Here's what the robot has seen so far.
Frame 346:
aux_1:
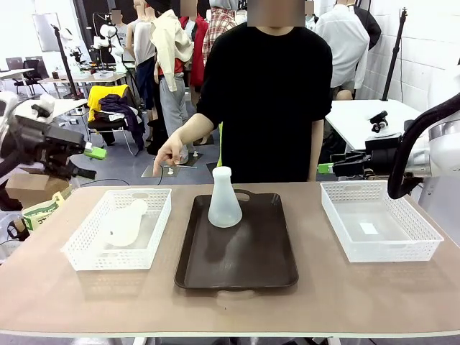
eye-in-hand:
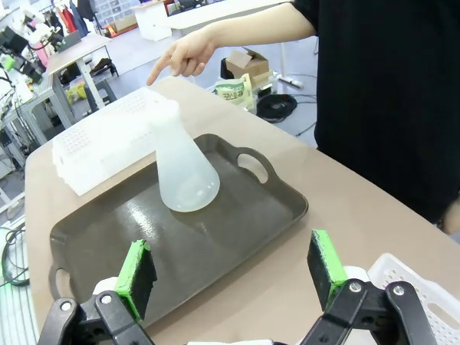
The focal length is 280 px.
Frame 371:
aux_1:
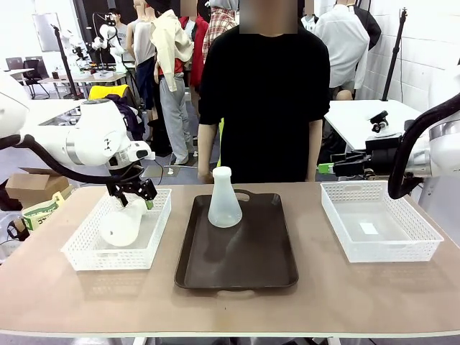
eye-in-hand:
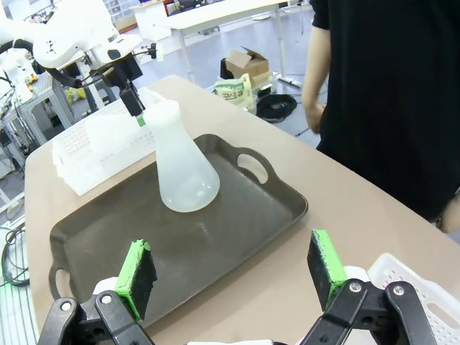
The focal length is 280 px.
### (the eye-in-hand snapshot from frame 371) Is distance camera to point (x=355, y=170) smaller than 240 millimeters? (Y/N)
N

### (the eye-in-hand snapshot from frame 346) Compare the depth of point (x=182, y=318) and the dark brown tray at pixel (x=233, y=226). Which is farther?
The dark brown tray at pixel (x=233, y=226) is the more distant one.

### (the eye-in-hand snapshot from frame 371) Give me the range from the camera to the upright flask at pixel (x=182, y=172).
Somewhere near 407 millimeters.

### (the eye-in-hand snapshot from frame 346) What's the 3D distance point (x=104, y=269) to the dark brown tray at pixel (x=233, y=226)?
Close to 222 millimeters.

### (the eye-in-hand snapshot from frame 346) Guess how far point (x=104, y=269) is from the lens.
About 401 millimeters from the camera.

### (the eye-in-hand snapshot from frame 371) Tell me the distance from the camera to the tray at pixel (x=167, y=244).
I'd say 418 millimeters.

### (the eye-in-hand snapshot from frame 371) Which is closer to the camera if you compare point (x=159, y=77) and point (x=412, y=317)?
Point (x=412, y=317) is closest.

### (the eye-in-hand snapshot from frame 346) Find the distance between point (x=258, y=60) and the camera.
Somewhere near 2216 millimeters.

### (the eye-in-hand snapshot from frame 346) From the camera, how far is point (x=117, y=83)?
Its depth is about 3476 millimeters.

